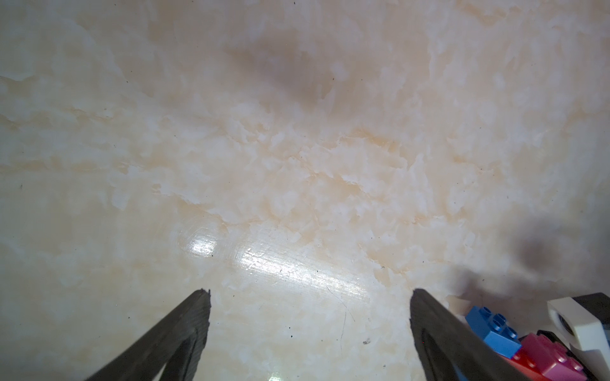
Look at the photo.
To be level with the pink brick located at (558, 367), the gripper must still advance two inches.
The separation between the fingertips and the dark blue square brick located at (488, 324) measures ten inches.
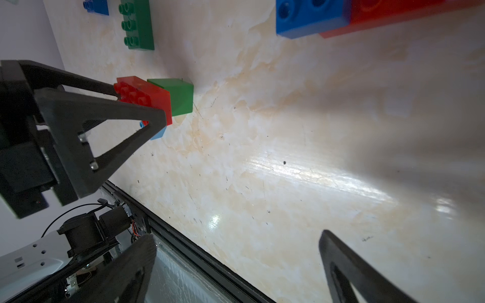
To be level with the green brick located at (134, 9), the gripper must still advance seven inches.
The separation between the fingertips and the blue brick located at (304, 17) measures five inches.
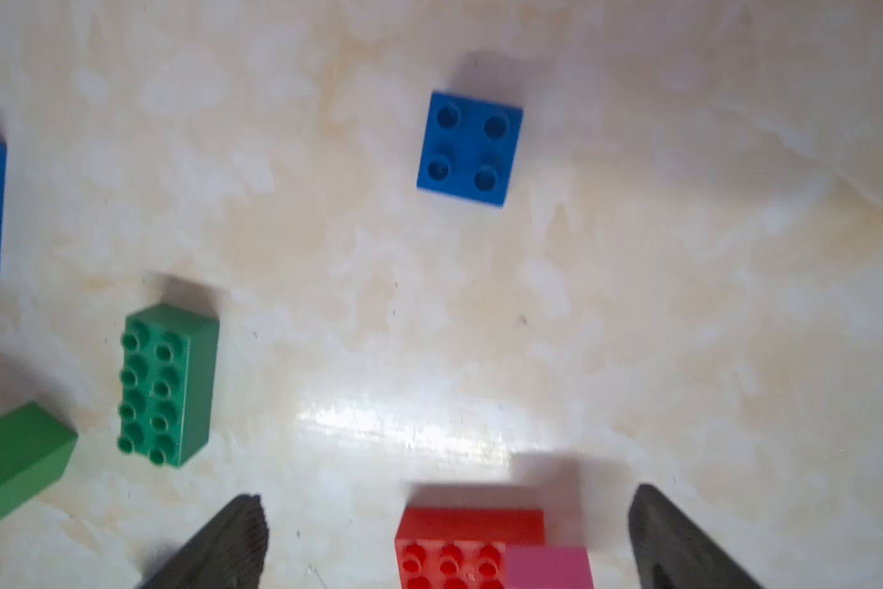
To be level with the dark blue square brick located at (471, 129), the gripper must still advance four inches.
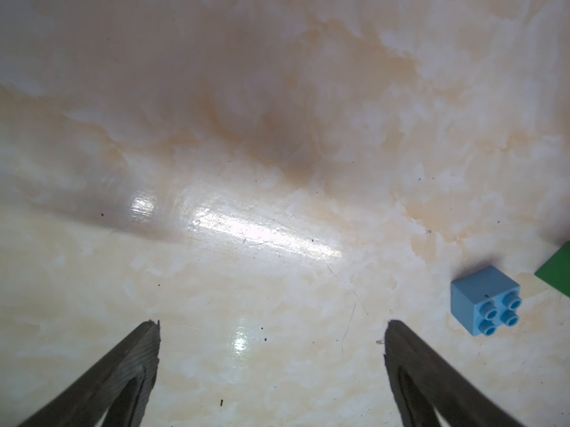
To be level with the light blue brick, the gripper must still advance two inches.
